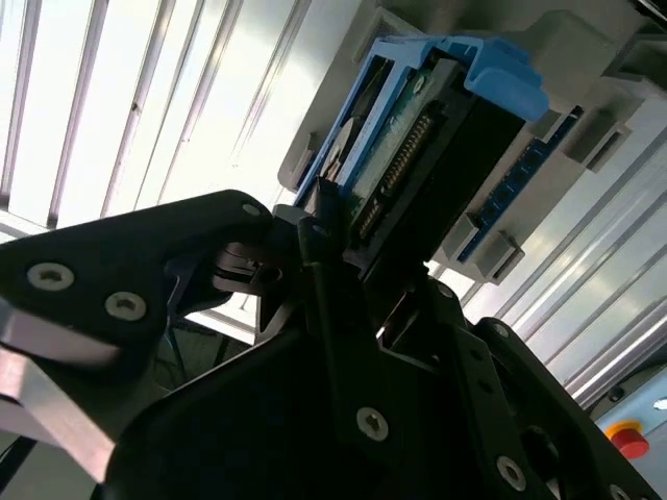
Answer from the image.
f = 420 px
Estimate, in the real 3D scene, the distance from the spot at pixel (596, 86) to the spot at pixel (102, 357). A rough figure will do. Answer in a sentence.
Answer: I get 34 centimeters.
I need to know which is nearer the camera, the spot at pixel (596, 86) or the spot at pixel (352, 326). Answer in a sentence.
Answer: I'd say the spot at pixel (352, 326).
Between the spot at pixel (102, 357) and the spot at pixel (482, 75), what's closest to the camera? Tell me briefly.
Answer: The spot at pixel (102, 357), by the look of it.
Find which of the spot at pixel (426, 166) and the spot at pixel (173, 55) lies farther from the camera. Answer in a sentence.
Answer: The spot at pixel (173, 55), it's more distant.
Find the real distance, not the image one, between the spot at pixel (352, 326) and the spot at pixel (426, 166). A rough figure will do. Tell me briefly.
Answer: Somewhere around 5 centimeters.
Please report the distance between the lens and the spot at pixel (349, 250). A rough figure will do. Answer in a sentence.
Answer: The spot at pixel (349, 250) sits about 12 centimeters away.
